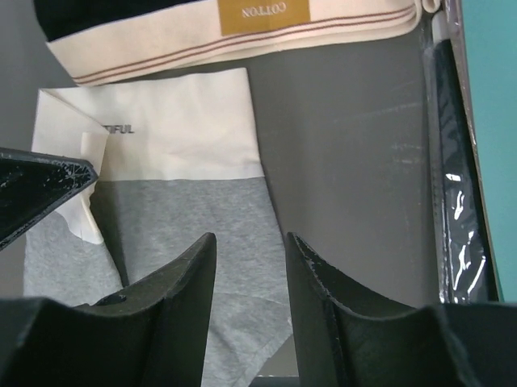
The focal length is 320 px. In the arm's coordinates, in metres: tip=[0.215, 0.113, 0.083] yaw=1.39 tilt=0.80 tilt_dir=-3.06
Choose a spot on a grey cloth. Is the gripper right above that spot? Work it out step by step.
Grey cloth: pixel (149, 221)
Going straight down, the gripper lands at: (278, 214)
Error right in the image: about -0.099 m
Error up in the image: about -0.010 m
Image right, in the arm's axes = (cos(yaw), sin(yaw)) = (cos(1.39), sin(1.39)) = (0.180, 0.984)
Image up, in the arm's axes = (-sin(yaw), cos(yaw)) = (-0.984, 0.180)
Move = error right * image right + error up * image up = -0.099 * (0.180, 0.984) + (-0.010) * (-0.984, 0.180) = (-0.008, -0.099) m
New position = tip + move = (0.215, 0.113) + (-0.008, -0.099) = (0.207, 0.014) m
Distance to move = sqrt((-0.008)^2 + (-0.099)^2) = 0.099 m
Lined up (within 0.02 m)? 0.099 >= 0.02, so no
